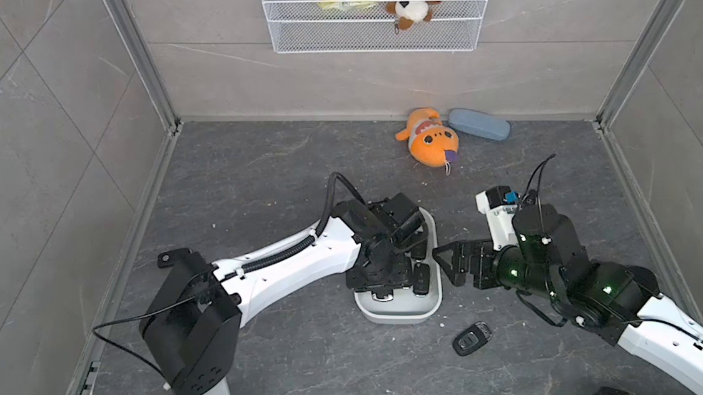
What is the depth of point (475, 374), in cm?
82.5
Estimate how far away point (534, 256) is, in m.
0.573
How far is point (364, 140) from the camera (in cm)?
118.7
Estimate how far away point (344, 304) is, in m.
0.908
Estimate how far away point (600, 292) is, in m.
0.522
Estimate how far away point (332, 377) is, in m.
0.820
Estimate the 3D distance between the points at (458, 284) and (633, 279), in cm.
22.3
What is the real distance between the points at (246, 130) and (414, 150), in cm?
45.3
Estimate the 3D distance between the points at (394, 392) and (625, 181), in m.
0.788
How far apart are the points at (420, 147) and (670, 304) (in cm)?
64.1
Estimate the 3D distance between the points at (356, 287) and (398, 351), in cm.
19.8
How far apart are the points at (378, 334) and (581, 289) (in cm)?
44.5
